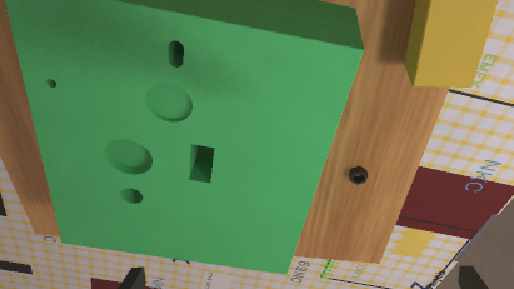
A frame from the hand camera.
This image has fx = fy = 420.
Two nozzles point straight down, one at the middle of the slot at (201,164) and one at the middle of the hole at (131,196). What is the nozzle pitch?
6cm.
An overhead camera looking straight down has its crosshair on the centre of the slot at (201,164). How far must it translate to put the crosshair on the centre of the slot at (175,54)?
8cm.
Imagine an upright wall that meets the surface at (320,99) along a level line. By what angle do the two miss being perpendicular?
0°.
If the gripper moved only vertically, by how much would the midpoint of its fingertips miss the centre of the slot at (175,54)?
7cm.
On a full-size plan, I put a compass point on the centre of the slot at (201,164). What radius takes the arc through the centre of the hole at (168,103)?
5cm.
